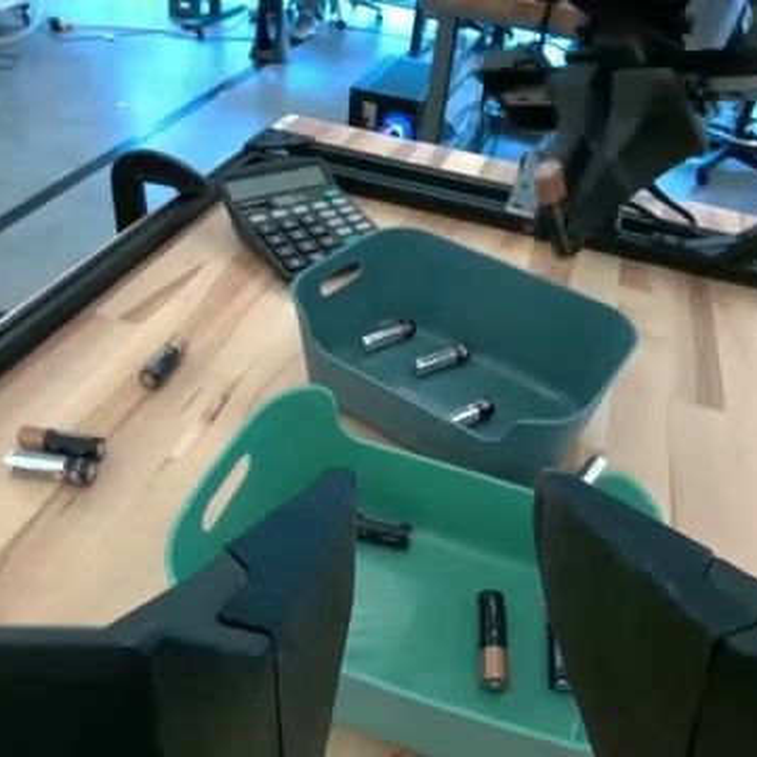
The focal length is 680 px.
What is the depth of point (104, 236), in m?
2.31
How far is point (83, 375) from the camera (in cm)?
46.4
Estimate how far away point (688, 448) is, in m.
0.47
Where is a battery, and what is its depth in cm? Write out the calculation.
Position in the image: (43, 465)
Edge pixels: (4, 462), (96, 473)
Size in pixels = sqrt((96 - 4)**2 + (473 - 462)**2) = 93 px
Real size ~ 5.2 cm
Distance from the camera = focal length * real size / size in pixels = 680 * 5.2 / 93 = 38.0 cm
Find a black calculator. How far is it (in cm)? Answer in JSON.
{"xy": [295, 219], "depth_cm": 61.9}
